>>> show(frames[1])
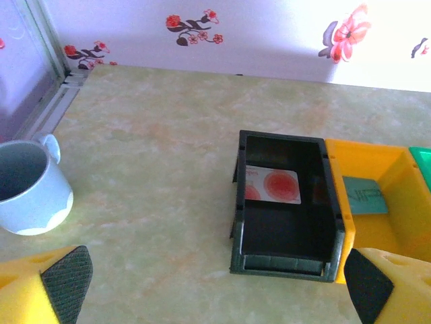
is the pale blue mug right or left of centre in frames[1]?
Left.
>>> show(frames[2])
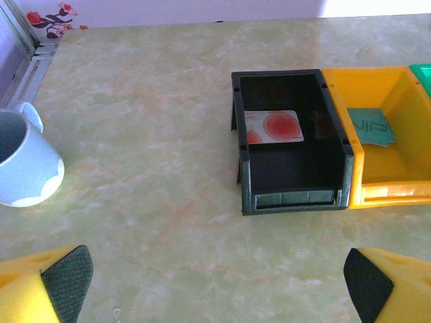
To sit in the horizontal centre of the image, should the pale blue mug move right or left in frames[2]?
Right.
